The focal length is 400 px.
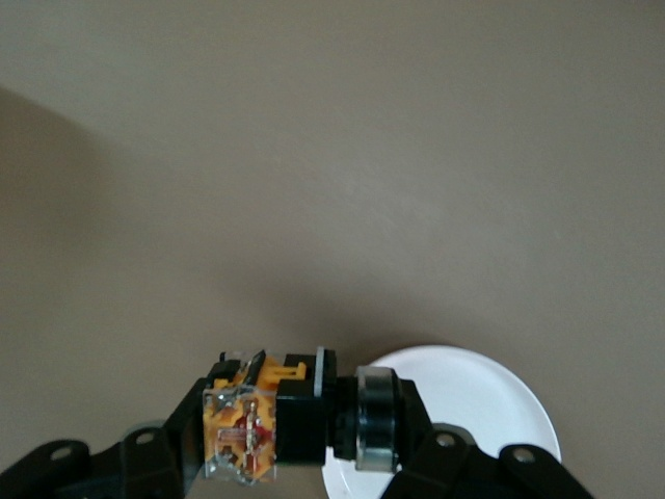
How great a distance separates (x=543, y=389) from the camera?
1.051 ft

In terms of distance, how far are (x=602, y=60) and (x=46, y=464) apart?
412 mm

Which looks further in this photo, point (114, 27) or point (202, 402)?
point (114, 27)

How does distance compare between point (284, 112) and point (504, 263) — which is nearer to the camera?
point (504, 263)

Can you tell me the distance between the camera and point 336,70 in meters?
0.341

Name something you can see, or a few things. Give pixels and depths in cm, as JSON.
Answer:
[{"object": "orange switch", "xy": [286, 420], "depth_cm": 13.2}]

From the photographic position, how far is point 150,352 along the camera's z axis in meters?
0.361

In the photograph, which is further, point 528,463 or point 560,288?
point 560,288

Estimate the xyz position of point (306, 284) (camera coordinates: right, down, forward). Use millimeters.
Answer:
(-25, 28, 344)

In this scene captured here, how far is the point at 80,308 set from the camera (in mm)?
369

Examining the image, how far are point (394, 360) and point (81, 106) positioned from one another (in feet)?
1.192

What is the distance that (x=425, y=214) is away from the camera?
332 millimetres

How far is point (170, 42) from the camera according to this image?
0.359 metres

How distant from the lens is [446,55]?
1.084 feet

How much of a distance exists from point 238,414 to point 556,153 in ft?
1.020

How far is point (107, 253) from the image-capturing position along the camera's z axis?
36.6 cm

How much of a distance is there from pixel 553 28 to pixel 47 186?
46.4cm

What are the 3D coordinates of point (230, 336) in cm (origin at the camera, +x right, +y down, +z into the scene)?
(-9.2, 7.5, 35.2)
